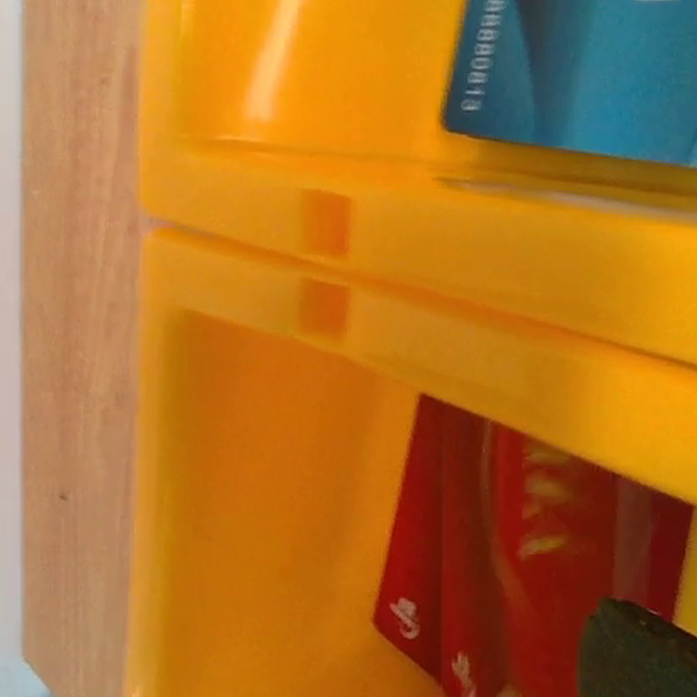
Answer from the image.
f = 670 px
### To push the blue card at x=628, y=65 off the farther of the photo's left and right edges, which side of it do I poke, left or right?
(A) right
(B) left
(A)

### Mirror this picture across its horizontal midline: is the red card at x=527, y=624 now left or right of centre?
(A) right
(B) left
(A)

